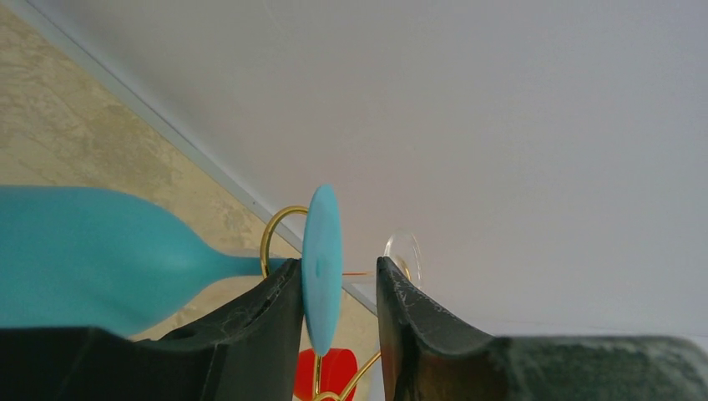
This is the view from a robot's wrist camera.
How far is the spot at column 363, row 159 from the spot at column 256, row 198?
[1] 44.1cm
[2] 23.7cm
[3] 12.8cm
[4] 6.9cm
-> 2
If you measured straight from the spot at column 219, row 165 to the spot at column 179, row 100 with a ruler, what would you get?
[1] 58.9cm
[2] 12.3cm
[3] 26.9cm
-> 2
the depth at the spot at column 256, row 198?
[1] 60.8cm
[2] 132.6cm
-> 1
